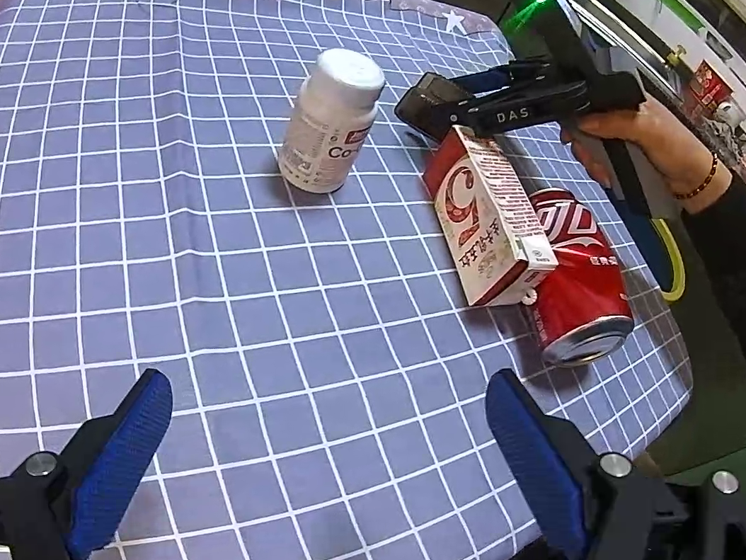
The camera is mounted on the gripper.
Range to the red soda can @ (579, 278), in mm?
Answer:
234
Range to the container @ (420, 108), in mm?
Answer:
332
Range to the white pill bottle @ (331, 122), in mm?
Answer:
225
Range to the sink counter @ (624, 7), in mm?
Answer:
911
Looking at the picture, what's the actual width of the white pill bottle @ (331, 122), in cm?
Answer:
4.4
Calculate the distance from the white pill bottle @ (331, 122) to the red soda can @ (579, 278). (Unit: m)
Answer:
0.173
